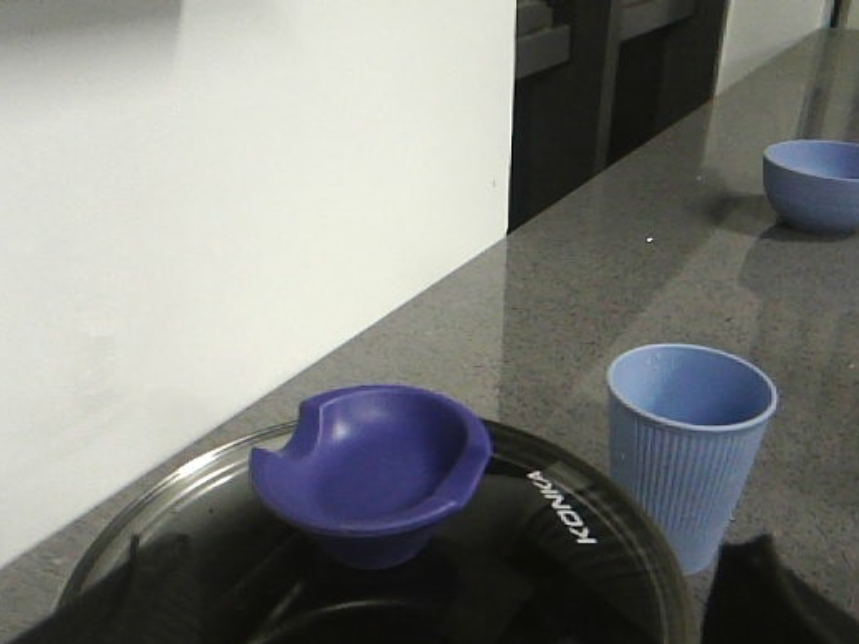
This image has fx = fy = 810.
How far must you still advance to be level with the pale blue ribbed cup at (692, 406), in cm?
30.0 cm

How far do the fingertips need to slide left or right to match up with the pale blue ribbed cup at (692, 406), in cm?
right by 12.8 cm

